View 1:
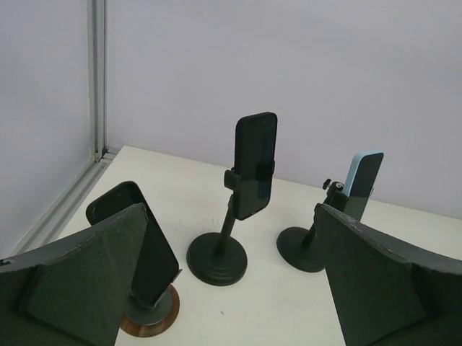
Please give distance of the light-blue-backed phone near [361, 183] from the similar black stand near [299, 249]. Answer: 19.8 cm
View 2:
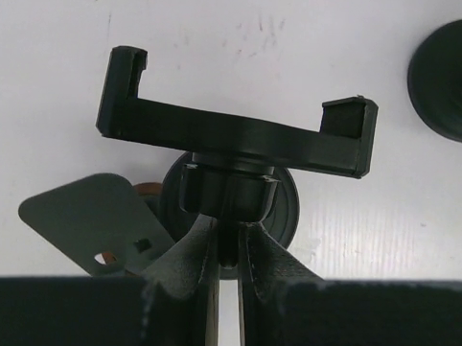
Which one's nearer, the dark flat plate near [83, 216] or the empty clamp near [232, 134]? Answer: the empty clamp
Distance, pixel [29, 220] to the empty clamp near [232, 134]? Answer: 17.2 cm
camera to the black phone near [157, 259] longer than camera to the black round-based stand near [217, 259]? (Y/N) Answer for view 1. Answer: N
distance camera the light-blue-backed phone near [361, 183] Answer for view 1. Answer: 44.7 cm
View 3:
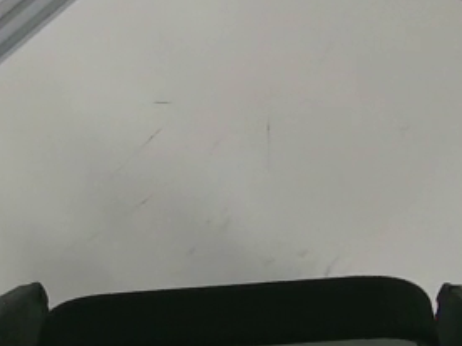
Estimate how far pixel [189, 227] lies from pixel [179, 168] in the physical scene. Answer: 4.2 cm
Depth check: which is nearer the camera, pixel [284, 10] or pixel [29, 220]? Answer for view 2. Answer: pixel [29, 220]
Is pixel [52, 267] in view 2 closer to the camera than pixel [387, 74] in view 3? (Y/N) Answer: Y
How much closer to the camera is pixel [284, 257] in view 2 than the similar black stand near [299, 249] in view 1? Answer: 48.2 cm
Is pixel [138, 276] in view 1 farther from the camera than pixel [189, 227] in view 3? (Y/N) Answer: N
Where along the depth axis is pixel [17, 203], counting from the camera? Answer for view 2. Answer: 35.0 cm
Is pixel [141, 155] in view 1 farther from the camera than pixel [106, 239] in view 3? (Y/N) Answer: Y
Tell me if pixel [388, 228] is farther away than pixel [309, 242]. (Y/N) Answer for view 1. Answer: Y
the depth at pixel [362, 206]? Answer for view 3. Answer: 42.2 cm
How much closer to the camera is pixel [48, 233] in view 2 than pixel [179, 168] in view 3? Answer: 20.5 cm
